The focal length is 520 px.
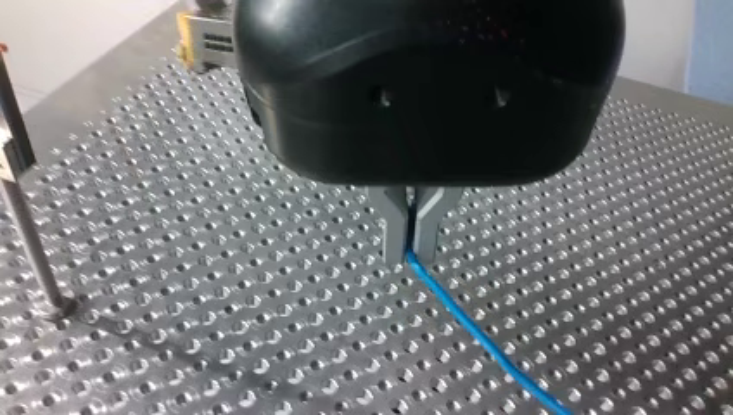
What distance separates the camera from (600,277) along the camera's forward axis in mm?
397

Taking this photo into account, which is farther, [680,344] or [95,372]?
[680,344]

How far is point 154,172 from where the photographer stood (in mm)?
394

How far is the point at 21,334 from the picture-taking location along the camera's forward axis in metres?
0.285

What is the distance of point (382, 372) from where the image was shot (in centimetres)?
30.7

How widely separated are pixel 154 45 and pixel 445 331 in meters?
0.402

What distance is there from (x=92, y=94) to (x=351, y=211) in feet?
0.817

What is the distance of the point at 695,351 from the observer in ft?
1.183

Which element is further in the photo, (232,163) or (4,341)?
(232,163)

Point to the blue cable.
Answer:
(484, 339)

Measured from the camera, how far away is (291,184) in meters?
0.412

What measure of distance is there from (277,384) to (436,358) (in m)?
0.099

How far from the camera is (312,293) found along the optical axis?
34.0cm

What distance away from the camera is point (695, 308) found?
393mm

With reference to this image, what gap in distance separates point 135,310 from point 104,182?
0.119 m

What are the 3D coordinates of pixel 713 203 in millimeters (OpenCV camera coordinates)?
(321, -19, 497)

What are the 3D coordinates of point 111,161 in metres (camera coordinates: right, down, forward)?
(-0.195, -0.046, 0.394)

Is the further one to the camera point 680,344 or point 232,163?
point 232,163
